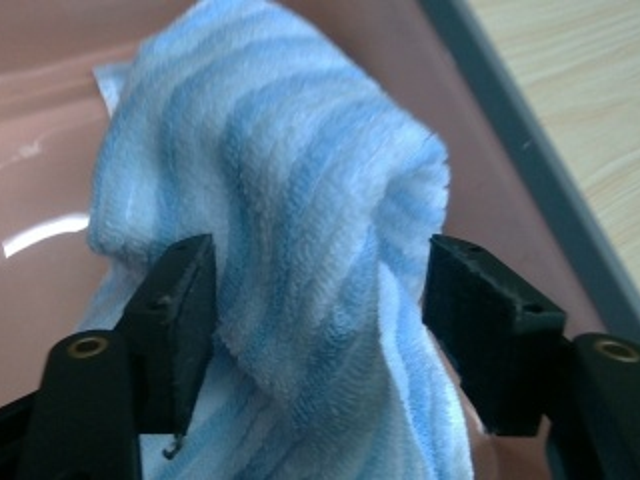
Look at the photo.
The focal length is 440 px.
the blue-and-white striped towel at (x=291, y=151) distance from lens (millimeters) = 100
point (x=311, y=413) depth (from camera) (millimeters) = 105
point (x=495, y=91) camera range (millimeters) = 129
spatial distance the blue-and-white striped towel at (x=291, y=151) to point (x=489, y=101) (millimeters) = 67
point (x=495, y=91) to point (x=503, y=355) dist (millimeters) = 84
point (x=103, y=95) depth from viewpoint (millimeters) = 180
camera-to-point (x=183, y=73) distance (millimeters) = 117
